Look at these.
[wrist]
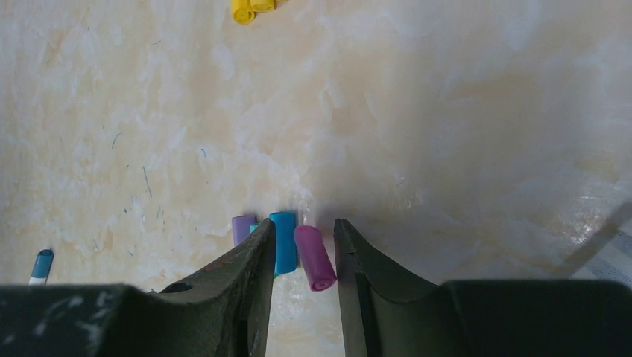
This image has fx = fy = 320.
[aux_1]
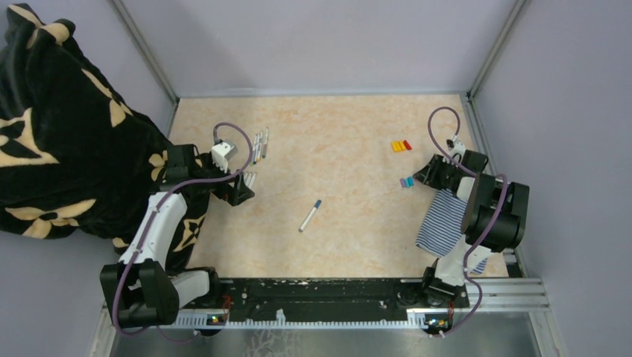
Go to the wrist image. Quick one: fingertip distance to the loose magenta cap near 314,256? 2 cm
